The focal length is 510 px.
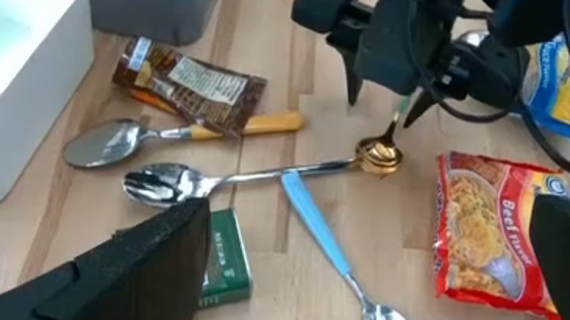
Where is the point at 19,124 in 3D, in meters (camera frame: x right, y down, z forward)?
(-0.183, -0.026, 0.365)

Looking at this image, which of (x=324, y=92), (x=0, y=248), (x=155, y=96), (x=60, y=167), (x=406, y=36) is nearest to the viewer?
(x=406, y=36)

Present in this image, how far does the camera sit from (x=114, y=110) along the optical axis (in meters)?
0.435

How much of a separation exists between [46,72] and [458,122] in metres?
0.349

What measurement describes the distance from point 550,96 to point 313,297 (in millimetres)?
284

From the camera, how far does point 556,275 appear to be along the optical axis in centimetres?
9.5

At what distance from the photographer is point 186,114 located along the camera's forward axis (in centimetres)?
42.8

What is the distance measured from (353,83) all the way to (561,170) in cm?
20.4

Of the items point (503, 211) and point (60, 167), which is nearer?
point (503, 211)

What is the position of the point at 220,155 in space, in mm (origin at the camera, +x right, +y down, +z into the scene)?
(-51, -4, 419)

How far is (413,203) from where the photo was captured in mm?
411

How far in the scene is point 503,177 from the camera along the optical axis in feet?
1.276

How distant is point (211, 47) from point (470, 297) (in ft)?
1.040

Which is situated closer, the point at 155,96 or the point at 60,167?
the point at 60,167

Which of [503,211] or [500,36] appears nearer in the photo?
[500,36]

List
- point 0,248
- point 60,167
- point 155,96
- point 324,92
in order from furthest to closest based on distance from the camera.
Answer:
point 324,92 > point 155,96 > point 60,167 > point 0,248

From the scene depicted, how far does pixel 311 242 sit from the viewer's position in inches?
15.11

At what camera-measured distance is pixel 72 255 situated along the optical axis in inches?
14.33

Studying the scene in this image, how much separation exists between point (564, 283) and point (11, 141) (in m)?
0.364

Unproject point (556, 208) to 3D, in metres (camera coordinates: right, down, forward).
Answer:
(0.053, 0.009, 0.095)

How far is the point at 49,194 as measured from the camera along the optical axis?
388 millimetres

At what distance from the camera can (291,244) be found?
38.2cm

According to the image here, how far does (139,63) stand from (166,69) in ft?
0.075
